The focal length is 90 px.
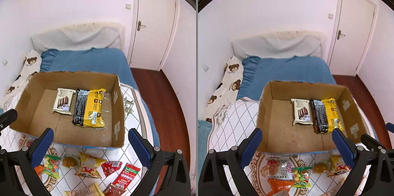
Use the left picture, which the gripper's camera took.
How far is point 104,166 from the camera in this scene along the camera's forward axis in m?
0.23

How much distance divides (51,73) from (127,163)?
420 mm

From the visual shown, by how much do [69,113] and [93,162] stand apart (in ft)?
0.60

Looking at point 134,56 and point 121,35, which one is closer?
point 121,35

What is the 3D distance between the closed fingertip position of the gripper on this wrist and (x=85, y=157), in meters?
0.16

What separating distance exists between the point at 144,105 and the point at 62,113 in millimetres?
360

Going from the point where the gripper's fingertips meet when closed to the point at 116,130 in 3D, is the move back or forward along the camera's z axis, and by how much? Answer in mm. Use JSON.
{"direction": "forward", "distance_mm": 135}

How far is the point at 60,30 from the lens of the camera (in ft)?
3.39

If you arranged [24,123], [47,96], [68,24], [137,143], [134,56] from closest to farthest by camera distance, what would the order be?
[137,143], [24,123], [47,96], [68,24], [134,56]

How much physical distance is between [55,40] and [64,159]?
60.13 inches

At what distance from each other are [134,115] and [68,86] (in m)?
0.29

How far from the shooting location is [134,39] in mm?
1252

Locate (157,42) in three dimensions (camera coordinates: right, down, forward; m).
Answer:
(1.104, -1.001, 1.213)

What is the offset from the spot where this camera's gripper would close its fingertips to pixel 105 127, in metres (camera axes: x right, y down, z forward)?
(0.037, 0.059, 0.184)

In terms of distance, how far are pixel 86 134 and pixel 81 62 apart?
99.4cm

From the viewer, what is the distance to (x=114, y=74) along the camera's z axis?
32.8cm

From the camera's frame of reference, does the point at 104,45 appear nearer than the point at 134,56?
Yes

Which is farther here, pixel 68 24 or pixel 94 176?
pixel 68 24

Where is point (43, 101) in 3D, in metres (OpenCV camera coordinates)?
(-0.233, 0.015, 0.350)

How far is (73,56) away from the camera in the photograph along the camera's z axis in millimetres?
1176

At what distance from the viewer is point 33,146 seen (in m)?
0.06

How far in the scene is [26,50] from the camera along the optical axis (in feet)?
3.23

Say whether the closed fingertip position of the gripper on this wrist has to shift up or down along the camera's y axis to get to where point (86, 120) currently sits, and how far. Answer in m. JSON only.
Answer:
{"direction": "down", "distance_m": 0.030}

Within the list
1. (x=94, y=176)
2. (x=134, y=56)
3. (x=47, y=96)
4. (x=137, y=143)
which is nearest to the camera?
(x=137, y=143)

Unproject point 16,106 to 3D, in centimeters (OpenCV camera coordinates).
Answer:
(-26.5, 2.4, 21.6)

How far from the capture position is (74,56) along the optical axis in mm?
1180

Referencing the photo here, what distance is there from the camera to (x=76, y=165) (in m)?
0.23
